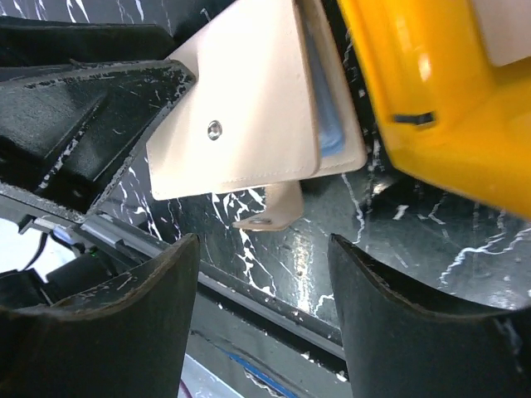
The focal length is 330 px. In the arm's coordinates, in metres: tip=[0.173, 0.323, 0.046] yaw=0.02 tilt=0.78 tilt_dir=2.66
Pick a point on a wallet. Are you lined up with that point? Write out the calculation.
Wallet: at (244, 130)
Where the gripper would land if it went straight down: (298, 221)
Error right in the picture ≈ -0.010 m
Error up in the picture ≈ 0.051 m
Picture right, in the arm's axes = (cos(yaw), sin(yaw)) = (cos(0.02), sin(0.02)) = (1.000, 0.020)
Picture up, in the arm's axes = (-sin(yaw), cos(yaw)) = (-0.020, 1.000)
Move = error right · picture right + error up · picture up = -0.010 · (1.000, 0.020) + 0.051 · (-0.020, 1.000) = (-0.011, 0.051) m
Goal = tip + move = (0.173, 0.323) + (-0.011, 0.051) = (0.162, 0.374) m
Length of the move = √((-0.011)² + 0.051²) = 0.052 m
Lined up (within 0.02 m)? 0.052 ≥ 0.02, so no
